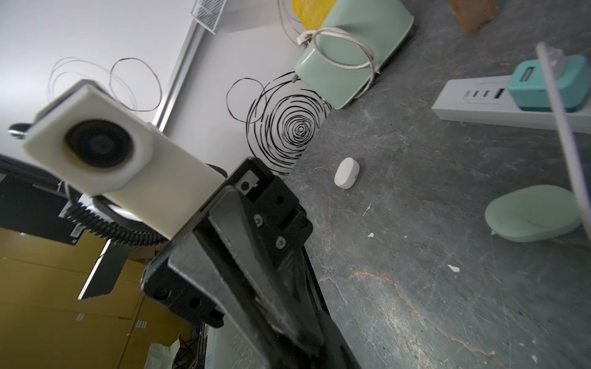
Prompt: Which is closer to the camera if you compare the point at column 290, row 36 and the pale green case @ column 532, row 213?
Options: the point at column 290, row 36 | the pale green case @ column 532, row 213
Response: the pale green case @ column 532, row 213

Prompt: Report the depth value at the point at column 326, row 188.
Options: 17.9 inches | 12.7 inches | 8.9 inches
Response: 17.9 inches

Prompt: which is deeper the point at column 520, row 329 or the point at column 395, row 124
Options: the point at column 395, row 124 | the point at column 520, row 329
Response: the point at column 395, row 124

Prompt: Along the viewing direction, how far away is the point at column 534, row 312?
Options: 14.9 inches | 1.5 inches | 7.0 inches | 3.3 inches
Response: 7.0 inches

Prompt: From the camera, how far is the point at column 102, row 13?
Options: 29.7 inches | 45.3 inches | 19.5 inches
Response: 19.5 inches

Prompt: distance the point at column 119, row 57 and the pale green case @ column 532, row 213
Options: 8.2 inches | 32.3 inches | 20.4 inches | 12.9 inches
Response: 32.3 inches

